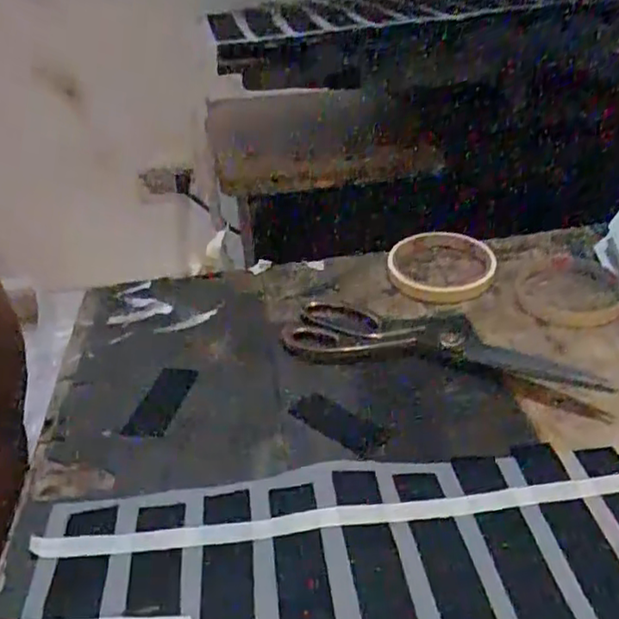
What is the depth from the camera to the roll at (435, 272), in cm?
54.8
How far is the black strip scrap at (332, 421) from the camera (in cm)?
41.5
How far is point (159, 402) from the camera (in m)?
0.44
